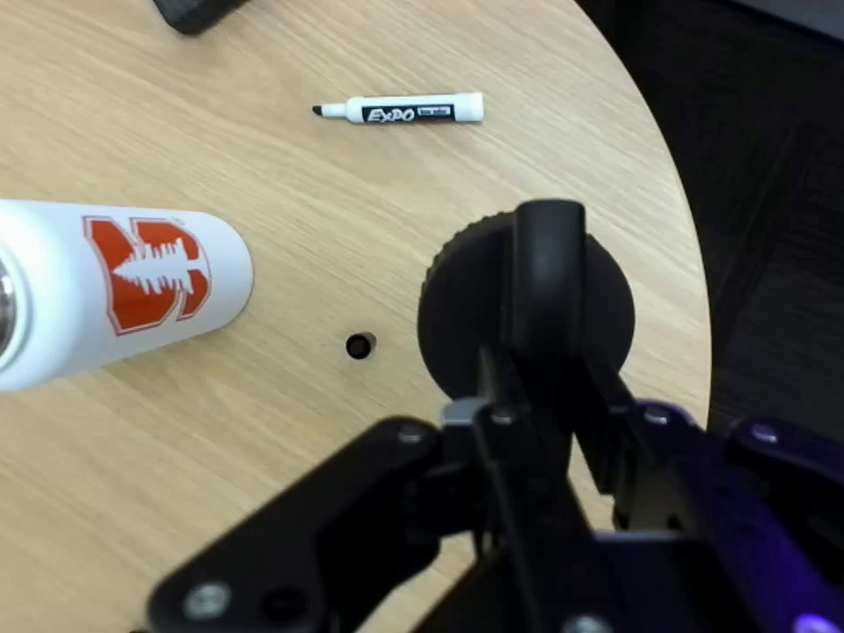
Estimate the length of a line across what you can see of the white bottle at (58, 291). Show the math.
Actual size ≈ 8.4 cm
Endpoints: (58, 203), (58, 377)
Apparent size = 377 − 203 = 174 px
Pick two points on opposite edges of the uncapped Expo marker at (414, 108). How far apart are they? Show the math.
Actual size ≈ 11.8 cm
Endpoints: (313, 109), (483, 108)
Apparent size = √((483 − 313)² + (109 − 108)²) = 170 px
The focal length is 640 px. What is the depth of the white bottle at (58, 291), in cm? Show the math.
Distance from the camera = focal length × actual size ÷ apparent size = 640 × 8.4 ÷ 174 = 30.9 cm
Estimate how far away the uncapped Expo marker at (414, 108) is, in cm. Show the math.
Distance from the camera = focal length × actual size ÷ apparent size = 640 × 11.8 ÷ 170 = 44.4 cm
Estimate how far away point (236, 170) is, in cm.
47.1
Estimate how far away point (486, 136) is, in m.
0.441
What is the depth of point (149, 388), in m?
0.507
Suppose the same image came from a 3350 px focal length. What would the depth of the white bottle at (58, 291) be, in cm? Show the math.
Distance from the camera = focal length × actual size ÷ apparent size = 3350 × 8.4 ÷ 174 = 161.7 cm
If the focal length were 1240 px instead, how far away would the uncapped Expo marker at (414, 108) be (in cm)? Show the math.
Distance from the camera = focal length × actual size ÷ apparent size = 1240 × 11.8 ÷ 170 = 86.1 cm
